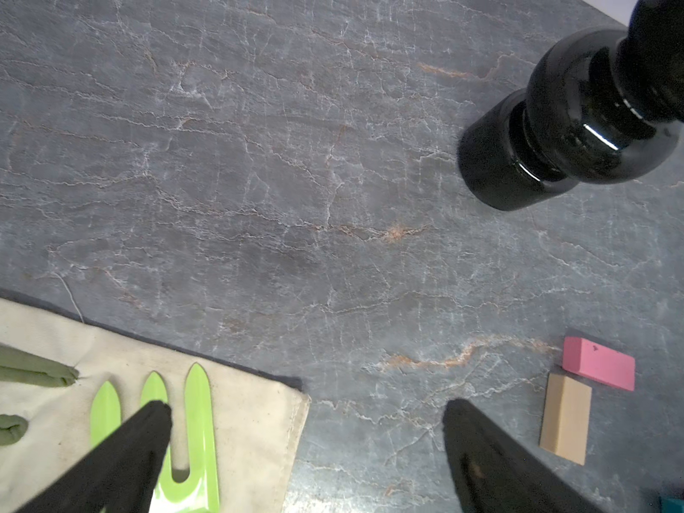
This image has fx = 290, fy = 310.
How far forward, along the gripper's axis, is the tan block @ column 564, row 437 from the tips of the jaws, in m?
Approx. 0.081 metres

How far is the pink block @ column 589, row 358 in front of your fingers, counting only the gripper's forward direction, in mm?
Approx. 121 millimetres

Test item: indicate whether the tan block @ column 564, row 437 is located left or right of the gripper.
Right

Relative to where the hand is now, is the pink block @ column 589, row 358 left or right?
Right

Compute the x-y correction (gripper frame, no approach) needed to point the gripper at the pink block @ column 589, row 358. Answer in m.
Right 0.249 metres, down 0.102 metres

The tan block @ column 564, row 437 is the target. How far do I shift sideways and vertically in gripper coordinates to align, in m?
Right 0.211 metres, down 0.141 metres

